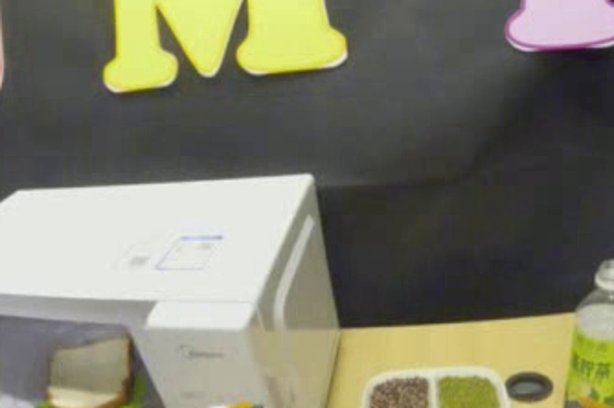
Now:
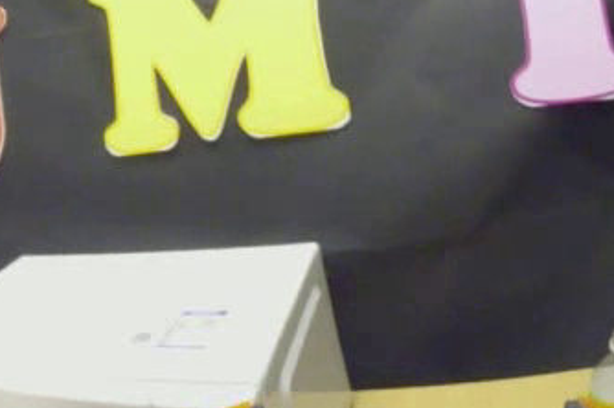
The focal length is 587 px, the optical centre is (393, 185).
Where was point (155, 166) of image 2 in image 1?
[152, 101]
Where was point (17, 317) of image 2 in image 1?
[11, 246]
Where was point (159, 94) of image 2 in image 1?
[159, 31]
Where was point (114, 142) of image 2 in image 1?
[113, 78]
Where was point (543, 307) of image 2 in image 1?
[531, 248]
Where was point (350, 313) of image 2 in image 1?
[341, 249]
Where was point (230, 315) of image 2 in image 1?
[226, 239]
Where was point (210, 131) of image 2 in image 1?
[208, 67]
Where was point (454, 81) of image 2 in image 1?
[450, 24]
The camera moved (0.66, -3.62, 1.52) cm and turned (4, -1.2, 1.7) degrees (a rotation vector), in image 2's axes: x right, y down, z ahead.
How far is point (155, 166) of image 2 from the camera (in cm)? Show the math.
Match in image 1: (152, 101)
Lens distortion: too large to triangulate
Depth by eye ≈ 79.9 cm
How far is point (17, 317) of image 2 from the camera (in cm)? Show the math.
Match in image 1: (11, 246)
Lens distortion: too large to triangulate
Depth by eye ≈ 52.7 cm
